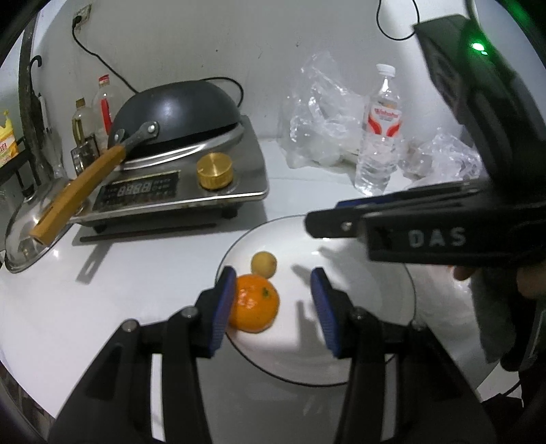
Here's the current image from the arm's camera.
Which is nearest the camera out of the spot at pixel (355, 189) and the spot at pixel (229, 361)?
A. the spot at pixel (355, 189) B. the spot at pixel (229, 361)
B. the spot at pixel (229, 361)

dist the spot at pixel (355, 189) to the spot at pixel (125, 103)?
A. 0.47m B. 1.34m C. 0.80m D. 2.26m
A. 0.47m

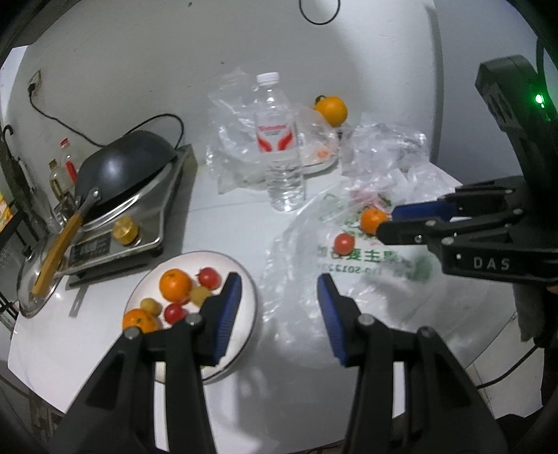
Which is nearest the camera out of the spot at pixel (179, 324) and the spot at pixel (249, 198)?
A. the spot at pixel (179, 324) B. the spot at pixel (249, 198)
A. the spot at pixel (179, 324)

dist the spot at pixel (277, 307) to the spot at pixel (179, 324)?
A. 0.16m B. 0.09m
A. 0.16m

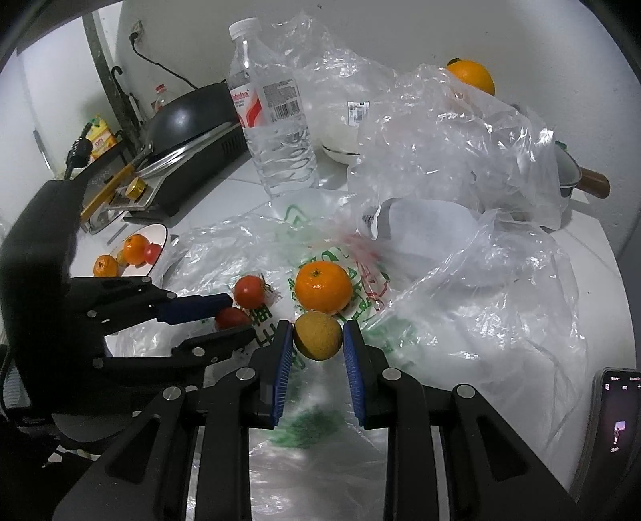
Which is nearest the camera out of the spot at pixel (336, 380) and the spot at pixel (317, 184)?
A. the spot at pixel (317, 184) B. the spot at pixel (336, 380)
B. the spot at pixel (336, 380)

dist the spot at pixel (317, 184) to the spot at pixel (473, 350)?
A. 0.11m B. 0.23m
B. 0.23m

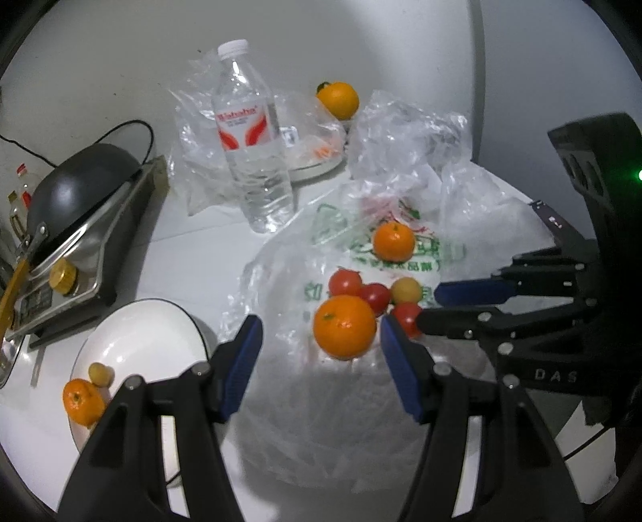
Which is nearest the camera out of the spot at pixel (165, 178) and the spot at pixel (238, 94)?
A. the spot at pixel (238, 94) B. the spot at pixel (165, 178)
A. the spot at pixel (238, 94)

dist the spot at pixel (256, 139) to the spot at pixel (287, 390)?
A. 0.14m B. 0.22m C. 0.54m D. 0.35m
B. 0.22m

